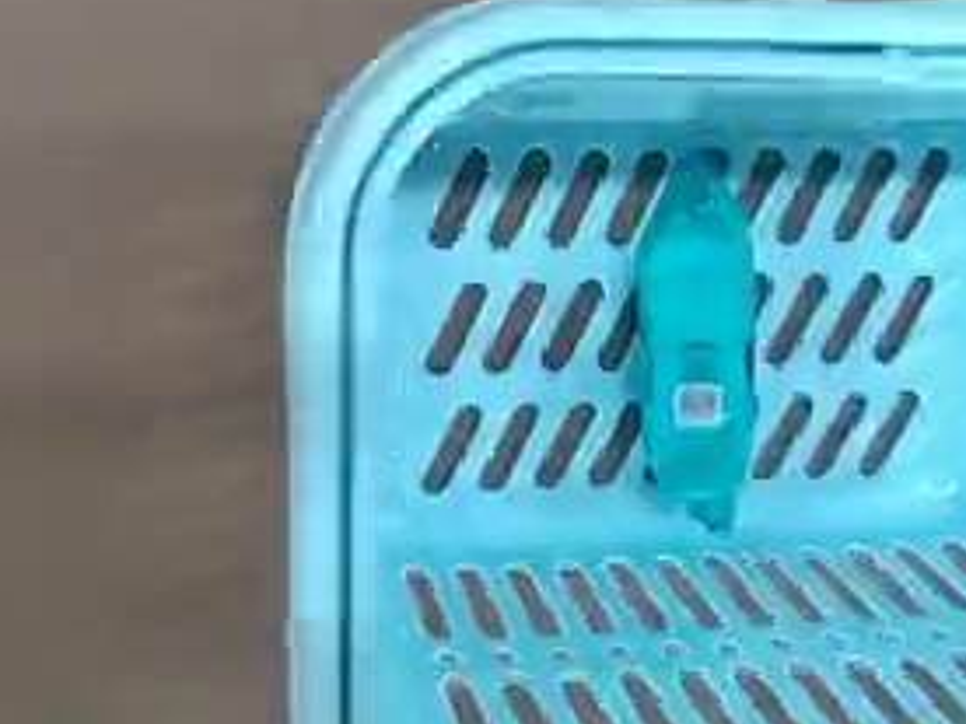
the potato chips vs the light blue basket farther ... potato chips
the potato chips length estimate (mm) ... 132
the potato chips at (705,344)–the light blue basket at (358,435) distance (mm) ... 190
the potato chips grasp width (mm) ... 40
